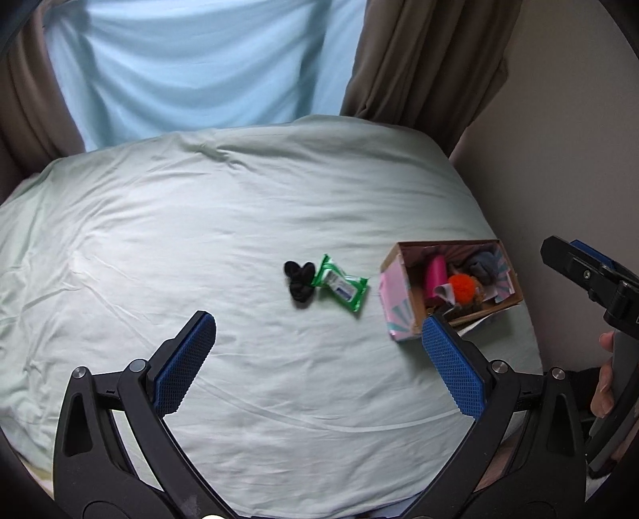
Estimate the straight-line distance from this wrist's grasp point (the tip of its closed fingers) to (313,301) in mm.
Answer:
345

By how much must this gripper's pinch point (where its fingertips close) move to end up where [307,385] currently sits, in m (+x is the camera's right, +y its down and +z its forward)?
(-0.020, 0.211, 0.251)

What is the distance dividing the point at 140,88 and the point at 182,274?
2.675 feet

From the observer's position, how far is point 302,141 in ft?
2.156

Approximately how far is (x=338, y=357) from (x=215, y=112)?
3.220ft

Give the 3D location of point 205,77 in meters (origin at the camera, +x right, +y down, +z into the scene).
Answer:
(-0.430, -0.634, 0.696)

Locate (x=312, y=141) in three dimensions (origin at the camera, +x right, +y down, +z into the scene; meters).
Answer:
(-0.021, -0.297, 0.664)

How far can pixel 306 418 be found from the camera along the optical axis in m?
0.347

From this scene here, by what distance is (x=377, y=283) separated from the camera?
0.508 m

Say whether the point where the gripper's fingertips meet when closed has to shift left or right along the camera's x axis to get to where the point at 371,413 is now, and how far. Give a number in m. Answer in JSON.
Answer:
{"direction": "right", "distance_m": 0.094}

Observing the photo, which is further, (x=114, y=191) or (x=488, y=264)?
(x=114, y=191)

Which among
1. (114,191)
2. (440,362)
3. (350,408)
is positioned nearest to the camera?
(440,362)

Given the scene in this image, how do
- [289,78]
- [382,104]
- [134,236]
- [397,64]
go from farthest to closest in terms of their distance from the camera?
[289,78] → [382,104] → [397,64] → [134,236]

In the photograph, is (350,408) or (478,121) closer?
(350,408)

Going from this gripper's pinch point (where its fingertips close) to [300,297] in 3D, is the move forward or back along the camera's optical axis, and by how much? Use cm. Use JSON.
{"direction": "forward", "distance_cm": 31.9}

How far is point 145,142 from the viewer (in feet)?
2.033

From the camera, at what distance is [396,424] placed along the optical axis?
0.352m

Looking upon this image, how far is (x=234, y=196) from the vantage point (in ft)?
1.851

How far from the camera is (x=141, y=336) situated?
36.0cm

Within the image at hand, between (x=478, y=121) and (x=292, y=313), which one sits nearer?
(x=292, y=313)

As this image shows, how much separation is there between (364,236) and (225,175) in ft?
1.266

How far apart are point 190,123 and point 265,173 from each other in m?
0.564

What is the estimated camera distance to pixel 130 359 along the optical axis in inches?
12.96

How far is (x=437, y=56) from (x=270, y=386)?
1.084m

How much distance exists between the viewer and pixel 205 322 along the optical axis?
98 mm

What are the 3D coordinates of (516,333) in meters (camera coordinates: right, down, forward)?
(0.533, 0.237, 0.471)

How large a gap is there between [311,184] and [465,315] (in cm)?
49.5
